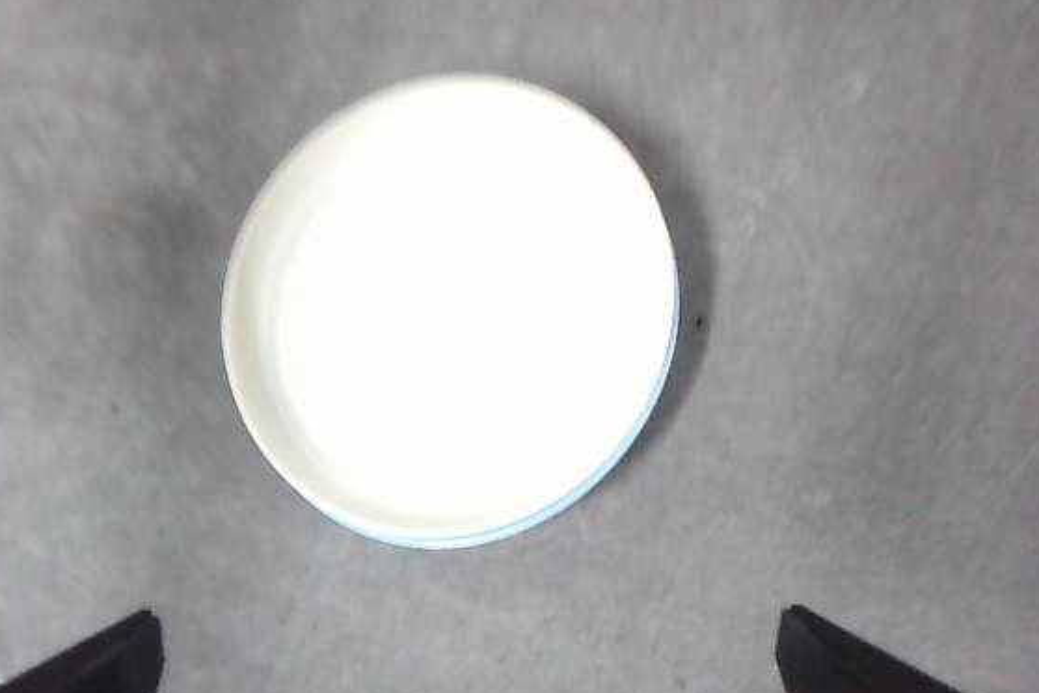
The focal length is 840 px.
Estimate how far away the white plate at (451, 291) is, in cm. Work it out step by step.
Physical size: about 20.7 cm
Opposite edges: (242, 415), (658, 206)
Size in the image = sqrt((658 - 242)^2 + (415 - 206)^2) = 466 px
Distance from the camera = focal length * physical size / size in the image = 840 * 20.7 / 466 = 37.3 cm
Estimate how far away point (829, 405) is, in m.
0.333
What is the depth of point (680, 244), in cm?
36.6
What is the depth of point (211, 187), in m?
0.453
